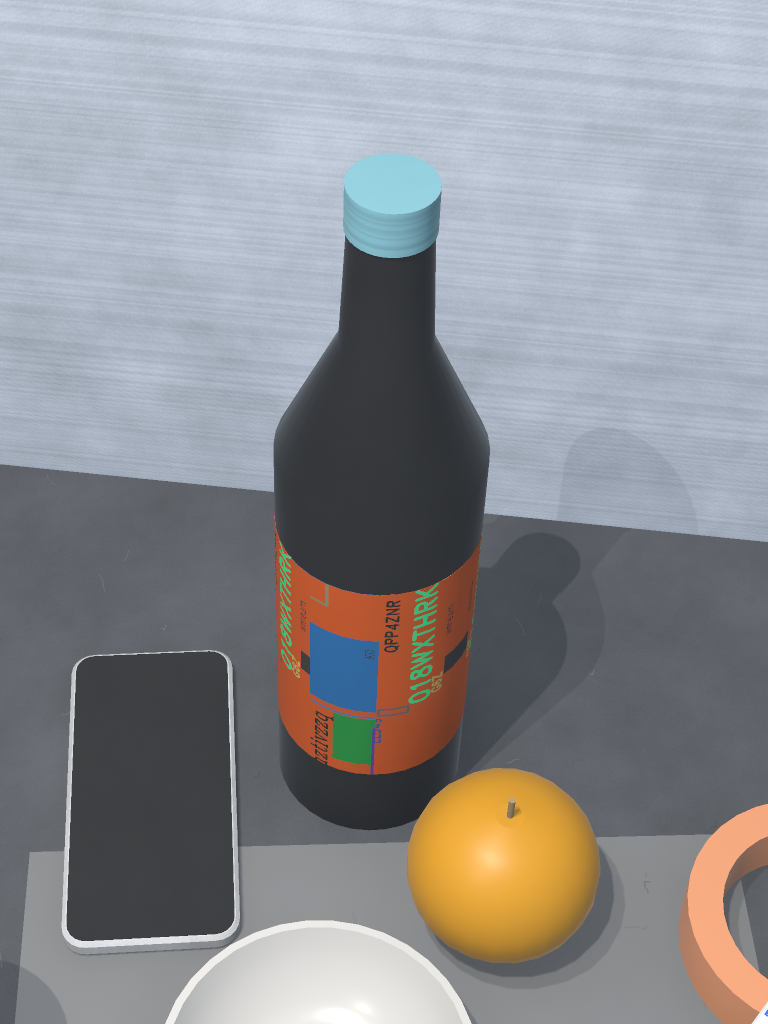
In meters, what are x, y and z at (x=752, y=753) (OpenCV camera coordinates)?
(0.157, 0.103, 0.811)

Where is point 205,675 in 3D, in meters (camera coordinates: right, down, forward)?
(-0.077, 0.070, 0.820)

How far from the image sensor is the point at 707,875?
29.20 inches

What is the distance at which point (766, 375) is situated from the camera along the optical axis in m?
0.909

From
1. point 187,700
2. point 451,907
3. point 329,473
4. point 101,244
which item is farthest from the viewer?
point 101,244

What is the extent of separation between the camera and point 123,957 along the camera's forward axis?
0.737m

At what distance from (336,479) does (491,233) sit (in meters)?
0.262

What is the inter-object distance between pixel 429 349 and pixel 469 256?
261 mm

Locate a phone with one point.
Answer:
[151, 804]

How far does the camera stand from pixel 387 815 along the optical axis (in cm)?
77.3

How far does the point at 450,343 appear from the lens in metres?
0.916

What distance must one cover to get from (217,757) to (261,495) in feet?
0.516

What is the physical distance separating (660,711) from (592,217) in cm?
22.1

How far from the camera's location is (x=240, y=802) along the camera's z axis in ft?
2.581

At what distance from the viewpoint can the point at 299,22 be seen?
79.3cm

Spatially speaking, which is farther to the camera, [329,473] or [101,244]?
[101,244]

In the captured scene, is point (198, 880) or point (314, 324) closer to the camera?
point (198, 880)

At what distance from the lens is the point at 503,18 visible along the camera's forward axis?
2.563 ft
